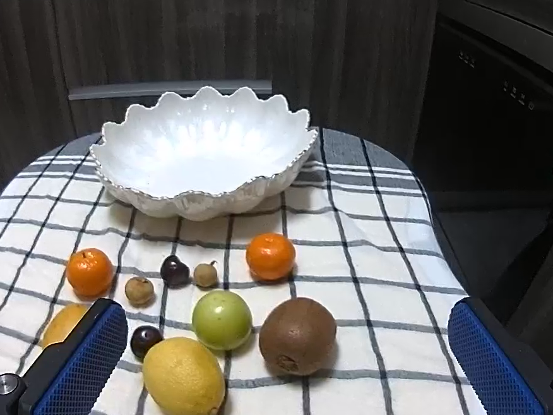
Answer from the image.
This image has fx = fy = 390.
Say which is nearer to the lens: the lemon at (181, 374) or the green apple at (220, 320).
The lemon

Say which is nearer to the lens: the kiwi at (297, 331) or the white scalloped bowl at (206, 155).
The kiwi

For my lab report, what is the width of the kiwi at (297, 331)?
5.4 centimeters

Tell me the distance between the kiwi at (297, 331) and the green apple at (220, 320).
6.1 centimeters

